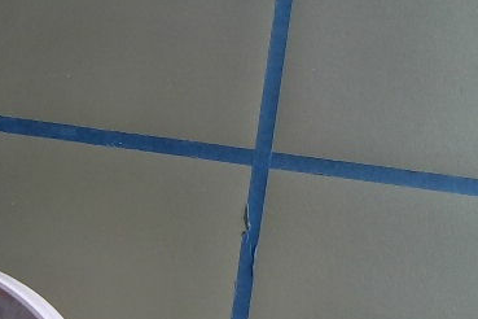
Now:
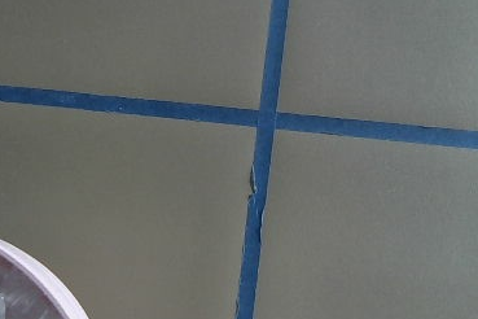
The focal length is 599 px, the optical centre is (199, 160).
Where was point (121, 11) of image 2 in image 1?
[123, 49]
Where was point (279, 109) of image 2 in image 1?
[274, 149]
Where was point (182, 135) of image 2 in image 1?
[179, 171]
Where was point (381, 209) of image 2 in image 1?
[369, 249]
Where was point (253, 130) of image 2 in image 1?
[248, 169]
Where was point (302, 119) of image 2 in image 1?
[296, 160]
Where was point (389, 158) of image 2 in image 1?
[377, 200]
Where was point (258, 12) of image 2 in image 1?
[256, 55]
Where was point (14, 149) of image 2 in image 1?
[14, 180]
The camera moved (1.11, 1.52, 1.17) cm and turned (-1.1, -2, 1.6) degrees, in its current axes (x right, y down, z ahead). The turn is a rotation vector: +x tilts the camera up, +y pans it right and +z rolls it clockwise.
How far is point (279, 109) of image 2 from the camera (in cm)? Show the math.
Match in image 1: (274, 149)
Lens distortion: small
With the camera's turn undone = (274, 149) rotated by (1.1, 2, -1.6) degrees = (295, 135)
Disparity in y = 135 - 109 = 26 px
Pixels from centre = 135 - 160 = -25 px
Depth = (focal length × move down - pixels from centre × move ahead) / disparity = (599 × 1.52 - (-25) × 1.17) / 26 = (910.48 - (-29.25)) / 26 = 939.73 / 26 = 36.1 cm
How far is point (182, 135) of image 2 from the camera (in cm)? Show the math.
Match in image 1: (179, 171)
Lens distortion: small
With the camera's turn undone = (179, 171) rotated by (1.1, 2, -1.6) degrees = (200, 160)
Disparity in y = 160 - 135 = 25 px
Pixels from centre = 160 - 160 = 0 px
Depth = (focal length × move down - pixels from centre × move ahead) / disparity = (599 × 1.52 - 0 × 1.17) / 25 = (910.48 - 0) / 25 = 910.48 / 25 = 36.4 cm
